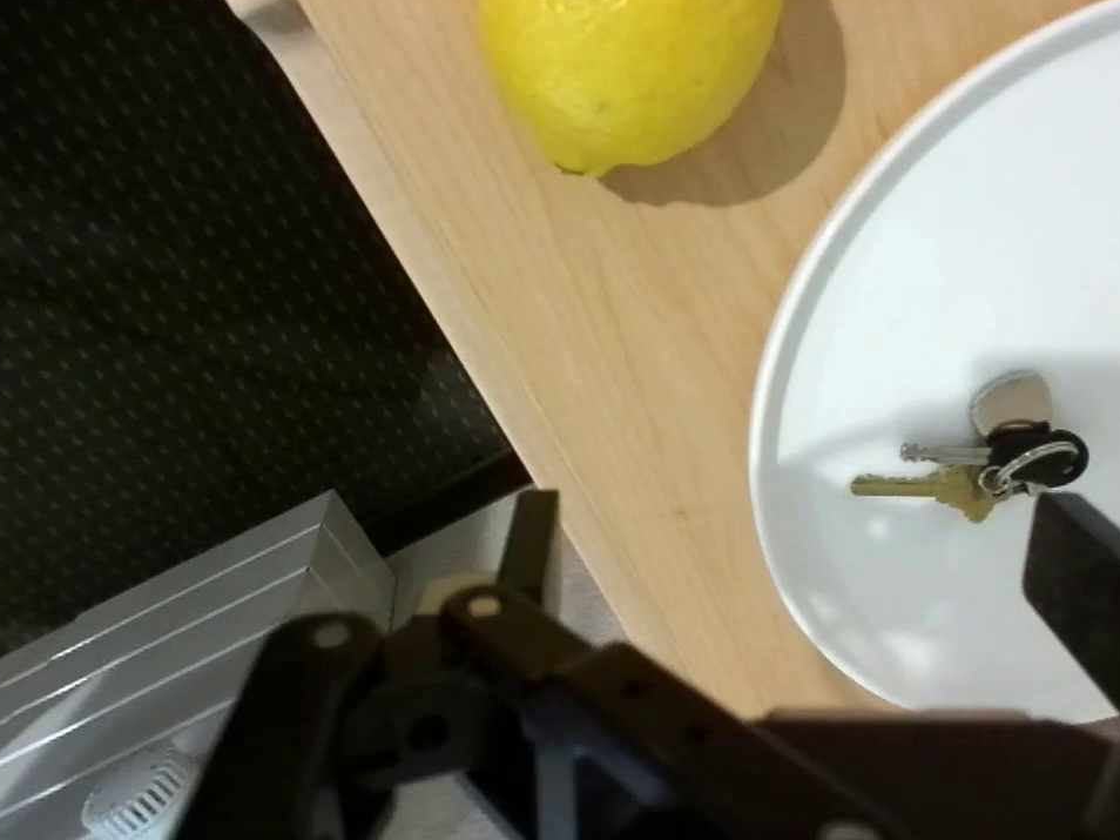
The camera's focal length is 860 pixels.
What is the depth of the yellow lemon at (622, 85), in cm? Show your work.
Real span ≈ 5.9 cm
Opposite edges: (497, 85), (751, 85)
Apparent span = 751 - 497 = 254 px
Depth = focal length × real span / apparent span = 860 × 5.9 / 254 = 20.0 cm
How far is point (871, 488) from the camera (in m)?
0.29
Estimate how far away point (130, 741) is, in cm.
65.7
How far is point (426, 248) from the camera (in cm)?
27.2
